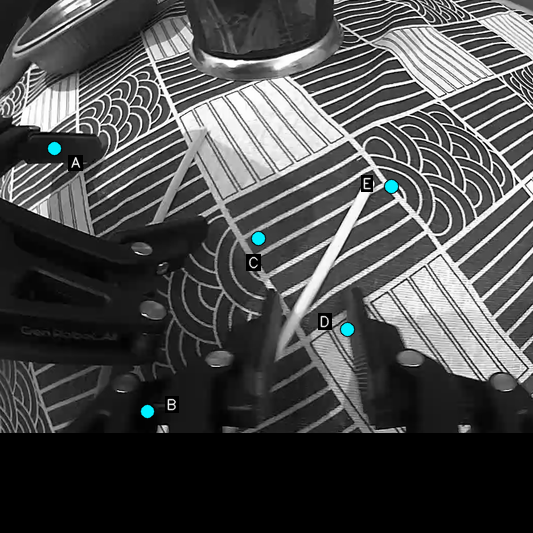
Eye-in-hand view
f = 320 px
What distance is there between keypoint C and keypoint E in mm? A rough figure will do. 70
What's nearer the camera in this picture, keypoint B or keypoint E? keypoint B
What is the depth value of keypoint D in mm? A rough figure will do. 119
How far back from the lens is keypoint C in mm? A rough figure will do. 145
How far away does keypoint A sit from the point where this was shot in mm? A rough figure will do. 153
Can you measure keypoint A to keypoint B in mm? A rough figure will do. 155
